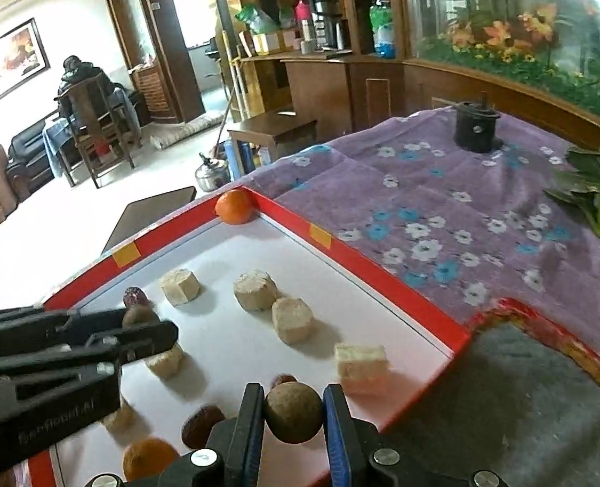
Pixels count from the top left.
depth of the point at [366, 39] - 1.31 m
the grey mat near [525, 445] distance from the lighter brown round fruit near [293, 413] - 0.14 m
camera range to the lighter brown round fruit near [293, 413] - 0.10 m
the grey mat near [525, 445] depth (from camera) - 0.13 m
the point at [280, 78] → the point at [113, 100] length - 1.73 m
depth of the point at [280, 78] - 2.01 m
the point at [551, 423] depth estimate - 0.13 m
greater camera distance (the point at [31, 140], the point at [139, 344]) - the point at [31, 140]
